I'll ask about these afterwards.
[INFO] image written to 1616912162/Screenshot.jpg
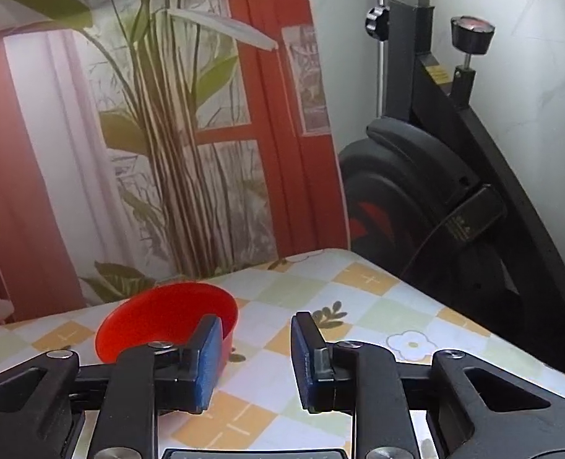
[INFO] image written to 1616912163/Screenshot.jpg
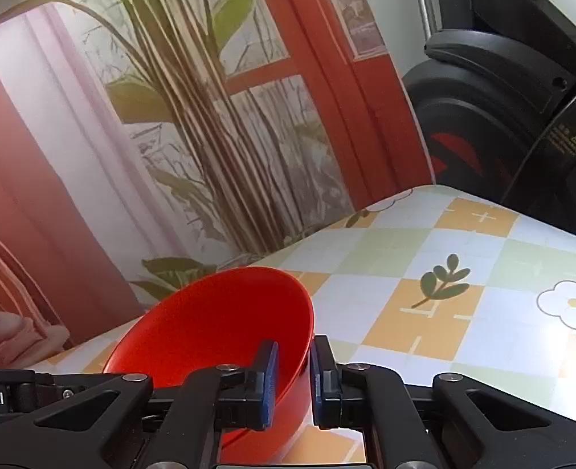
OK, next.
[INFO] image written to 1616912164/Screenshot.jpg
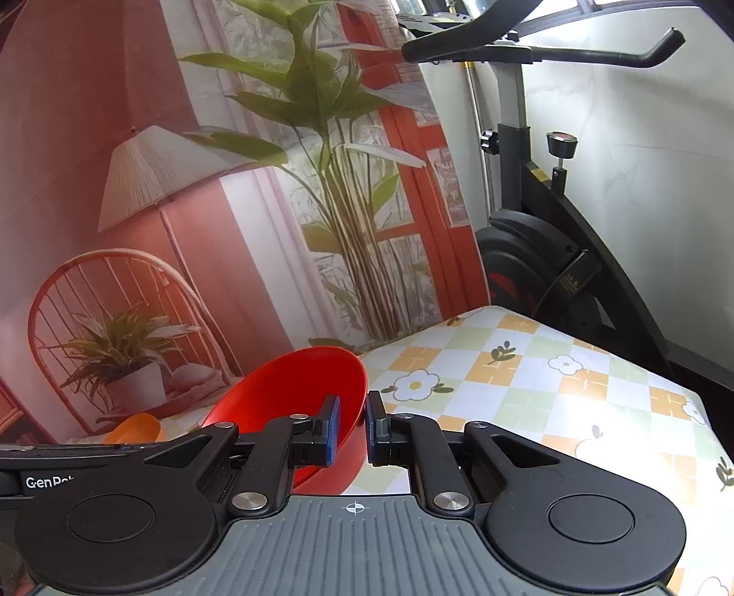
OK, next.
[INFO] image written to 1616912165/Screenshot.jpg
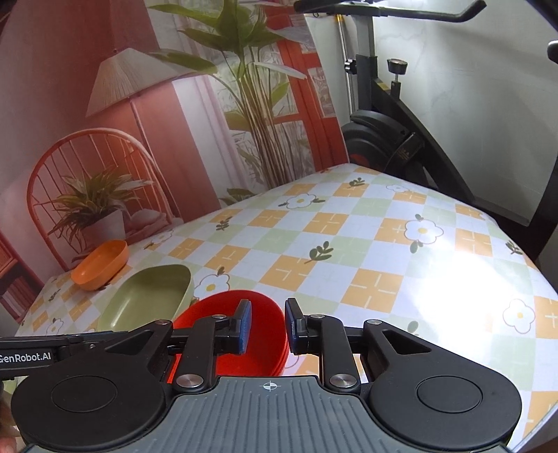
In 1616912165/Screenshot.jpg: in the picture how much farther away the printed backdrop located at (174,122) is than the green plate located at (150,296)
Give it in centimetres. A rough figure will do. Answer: 20 cm
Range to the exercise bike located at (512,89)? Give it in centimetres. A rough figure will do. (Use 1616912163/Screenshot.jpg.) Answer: 42 cm
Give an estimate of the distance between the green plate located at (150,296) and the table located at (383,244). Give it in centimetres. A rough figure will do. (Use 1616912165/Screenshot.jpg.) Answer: 35 cm
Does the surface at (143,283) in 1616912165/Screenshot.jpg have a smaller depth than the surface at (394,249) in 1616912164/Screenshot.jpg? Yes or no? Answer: Yes
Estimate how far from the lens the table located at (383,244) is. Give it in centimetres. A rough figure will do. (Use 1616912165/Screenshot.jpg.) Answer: 32 cm
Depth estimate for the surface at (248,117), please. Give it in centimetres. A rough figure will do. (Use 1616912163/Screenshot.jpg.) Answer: 45 cm
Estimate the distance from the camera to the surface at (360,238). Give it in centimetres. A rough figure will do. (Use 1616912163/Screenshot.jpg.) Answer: 33 cm
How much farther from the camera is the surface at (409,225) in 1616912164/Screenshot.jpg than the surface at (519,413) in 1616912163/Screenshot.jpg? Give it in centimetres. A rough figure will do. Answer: 52 cm
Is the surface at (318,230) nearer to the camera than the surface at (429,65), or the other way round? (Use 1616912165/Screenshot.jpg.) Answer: The surface at (318,230)
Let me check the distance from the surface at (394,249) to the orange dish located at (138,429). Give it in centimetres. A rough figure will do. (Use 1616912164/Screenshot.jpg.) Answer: 55 cm
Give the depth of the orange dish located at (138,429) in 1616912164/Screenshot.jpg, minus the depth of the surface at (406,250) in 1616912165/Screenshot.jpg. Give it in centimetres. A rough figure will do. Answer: 19 cm
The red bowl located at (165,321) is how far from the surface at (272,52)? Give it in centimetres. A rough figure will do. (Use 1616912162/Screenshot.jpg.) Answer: 37 cm
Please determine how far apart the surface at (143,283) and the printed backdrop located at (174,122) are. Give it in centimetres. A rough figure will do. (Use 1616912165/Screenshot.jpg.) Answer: 41 cm
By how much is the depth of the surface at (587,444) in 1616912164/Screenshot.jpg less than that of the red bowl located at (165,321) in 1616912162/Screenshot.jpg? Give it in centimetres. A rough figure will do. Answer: 14 cm
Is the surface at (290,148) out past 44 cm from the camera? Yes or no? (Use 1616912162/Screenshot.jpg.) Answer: Yes
